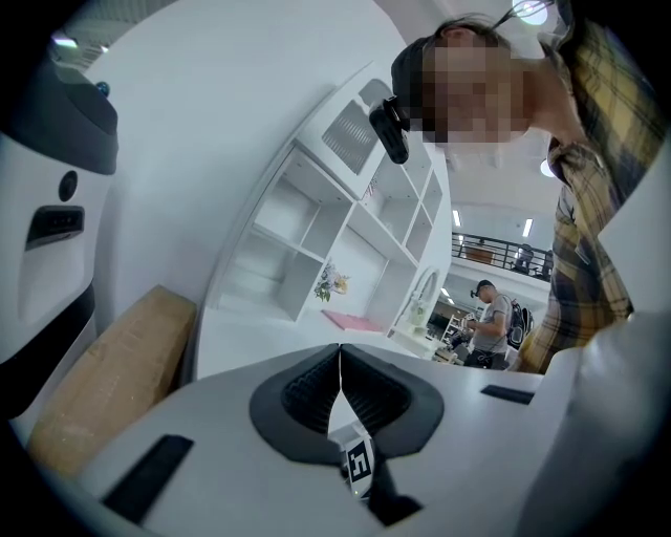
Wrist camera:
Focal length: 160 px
Please report the distance between the lens and the spot at 416,191.
Answer:
76.9 centimetres
Please report the distance between the lens and the spot at 274,265.
Answer:
65.7 centimetres
Please report the distance between the lens and the spot at 426,263.
Answer:
168.1 centimetres
Please report the distance between the lens and the spot at 239,338.
Answer:
31.2 centimetres
Please report the distance between the lens and the spot at 237,169.
Answer:
44.8 centimetres
Please report the distance between the lens and the spot at 221,283.
Answer:
35.9 centimetres
i need the depth for the spot at 419,346
Answer:
133.6 centimetres
If I drew a straight line from the spot at 426,263 to the spot at 274,265, how long would it be?
Answer:
165.2 centimetres
